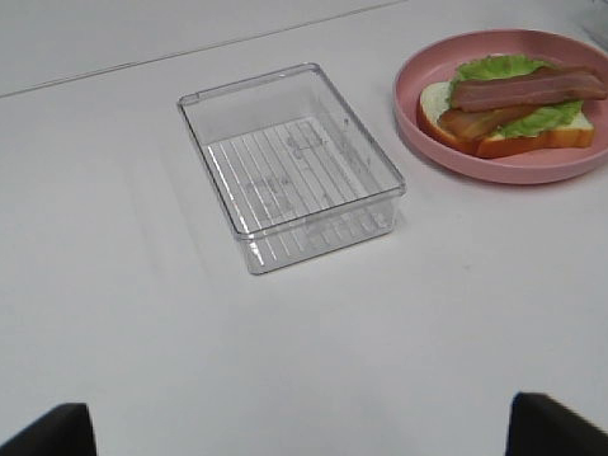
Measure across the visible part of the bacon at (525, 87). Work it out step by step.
Real size ≈ 12.8 cm
Edges: (452, 95), (599, 80)
Apparent size = √((599 − 452)² + (95 − 80)²) = 148 px
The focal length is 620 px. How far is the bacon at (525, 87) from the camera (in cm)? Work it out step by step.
Distance from the camera = focal length × real size ÷ apparent size = 620 × 12.8 ÷ 148 = 53.6 cm
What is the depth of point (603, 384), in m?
0.40
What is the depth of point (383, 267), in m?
0.47
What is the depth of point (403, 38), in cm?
68.8
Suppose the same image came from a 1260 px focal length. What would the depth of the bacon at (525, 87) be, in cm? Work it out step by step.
Distance from the camera = focal length × real size ÷ apparent size = 1260 × 12.8 ÷ 148 = 109.0 cm
